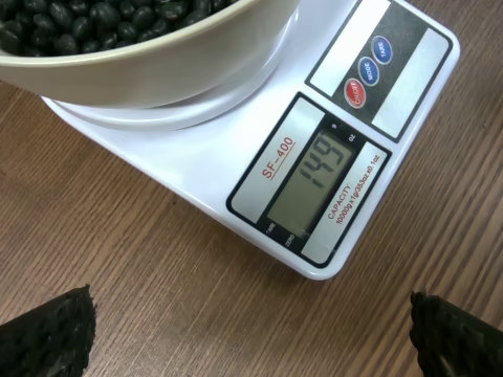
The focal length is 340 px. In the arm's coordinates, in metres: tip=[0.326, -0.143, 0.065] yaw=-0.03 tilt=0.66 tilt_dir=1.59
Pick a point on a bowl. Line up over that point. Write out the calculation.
Bowl: at (151, 73)
Where the gripper would land: (264, 287)
Offset right in the image: about -0.030 m
Offset up in the image: about 0.065 m
Image right, in the arm's axes = (cos(yaw), sin(yaw)) = (cos(-0.03), sin(-0.03)) = (1.000, -0.030)
Image up, in the arm's axes = (-sin(yaw), cos(yaw)) = (0.030, 1.000)
Move = offset right * image right + offset up * image up = -0.030 * (1.000, -0.030) + 0.065 * (0.030, 1.000) = (-0.028, 0.066) m
Target = tip + move = (0.326, -0.143) + (-0.028, 0.066) = (0.298, -0.077) m
Distance to move = sqrt((-0.028)^2 + 0.066^2) = 0.072 m
Lined up before moving (within 0.02 m)? 0.072 >= 0.02, so no
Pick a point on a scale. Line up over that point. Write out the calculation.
Scale: at (279, 148)
Where the gripper would land: (264, 287)
Offset right in the image: about 0.007 m
Offset up in the image: about 0.066 m
Image right, in the arm's axes = (cos(yaw), sin(yaw)) = (cos(-0.03), sin(-0.03)) = (1.000, -0.030)
Image up, in the arm's axes = (-sin(yaw), cos(yaw)) = (0.030, 1.000)
Move = offset right * image right + offset up * image up = 0.007 * (1.000, -0.030) + 0.066 * (0.030, 1.000) = (0.009, 0.066) m
Target = tip + move = (0.326, -0.143) + (0.009, 0.066) = (0.335, -0.077) m
Distance to move = sqrt(0.009^2 + 0.066^2) = 0.067 m
Lined up before moving (within 0.02 m)? 0.067 >= 0.02, so no
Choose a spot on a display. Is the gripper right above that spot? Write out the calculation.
Display: at (321, 165)
Where the gripper would land: (264, 287)
Offset right in the image: about 0.027 m
Offset up in the image: about 0.059 m
Image right, in the arm's axes = (cos(yaw), sin(yaw)) = (cos(-0.03), sin(-0.03)) = (1.000, -0.030)
Image up, in the arm's axes = (-sin(yaw), cos(yaw)) = (0.030, 1.000)
Move = offset right * image right + offset up * image up = 0.027 * (1.000, -0.030) + 0.059 * (0.030, 1.000) = (0.029, 0.058) m
Target = tip + move = (0.326, -0.143) + (0.029, 0.058) = (0.355, -0.085) m
Distance to move = sqrt(0.029^2 + 0.058^2) = 0.065 m
Lined up (within 0.02 m)? 0.065 >= 0.02, so no
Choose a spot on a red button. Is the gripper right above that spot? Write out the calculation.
Red button: at (354, 89)
Where the gripper would land: (264, 287)
Offset right in the image: about 0.045 m
Offset up in the image: about 0.098 m
Image right, in the arm's axes = (cos(yaw), sin(yaw)) = (cos(-0.03), sin(-0.03)) = (1.000, -0.030)
Image up, in the arm's axes = (-sin(yaw), cos(yaw)) = (0.030, 1.000)
Move = offset right * image right + offset up * image up = 0.045 * (1.000, -0.030) + 0.098 * (0.030, 1.000) = (0.048, 0.097) m
Target = tip + move = (0.326, -0.143) + (0.048, 0.097) = (0.374, -0.046) m
Distance to move = sqrt(0.048^2 + 0.097^2) = 0.108 m
Lined up (within 0.02 m)? 0.108 >= 0.02, so no
